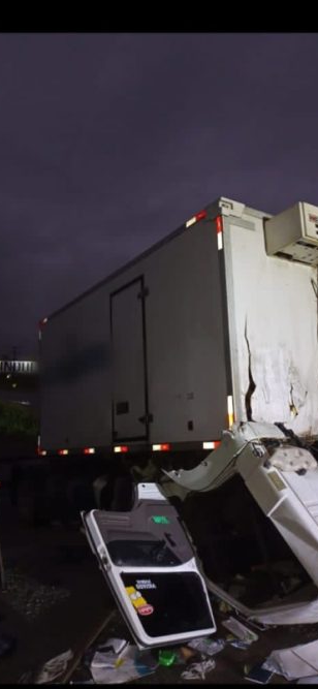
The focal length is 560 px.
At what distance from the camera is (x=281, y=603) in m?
3.38

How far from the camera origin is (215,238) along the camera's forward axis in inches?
178

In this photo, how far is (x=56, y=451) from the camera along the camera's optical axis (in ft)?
25.8

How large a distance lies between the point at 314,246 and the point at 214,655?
3.19 m

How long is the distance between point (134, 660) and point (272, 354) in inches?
95.5

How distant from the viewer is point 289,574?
14.6 ft

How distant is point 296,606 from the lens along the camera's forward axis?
3.16m

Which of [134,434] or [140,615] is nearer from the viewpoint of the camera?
[140,615]

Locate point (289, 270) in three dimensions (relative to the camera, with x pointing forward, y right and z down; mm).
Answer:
(4881, 1135, -646)

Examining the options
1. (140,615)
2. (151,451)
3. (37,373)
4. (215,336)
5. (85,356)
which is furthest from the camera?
(37,373)

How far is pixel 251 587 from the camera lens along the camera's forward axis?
14.3ft

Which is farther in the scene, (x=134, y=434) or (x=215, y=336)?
(x=134, y=434)

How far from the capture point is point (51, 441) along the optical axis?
8086mm

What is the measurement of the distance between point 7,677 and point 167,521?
1374 mm

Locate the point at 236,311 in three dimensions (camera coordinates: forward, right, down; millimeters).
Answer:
(4386, 608, -257)

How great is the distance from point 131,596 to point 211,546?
3.97 feet

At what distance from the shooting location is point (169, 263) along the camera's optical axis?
518 centimetres

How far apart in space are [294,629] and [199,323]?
2.38 m

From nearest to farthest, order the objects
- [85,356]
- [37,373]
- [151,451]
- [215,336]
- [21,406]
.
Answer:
[215,336] → [151,451] → [85,356] → [37,373] → [21,406]

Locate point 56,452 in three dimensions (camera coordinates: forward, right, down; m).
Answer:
(7.85, -1.42, 1.50)

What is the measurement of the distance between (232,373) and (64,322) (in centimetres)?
403

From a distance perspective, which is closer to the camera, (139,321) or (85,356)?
(139,321)

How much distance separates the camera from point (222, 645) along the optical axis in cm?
350
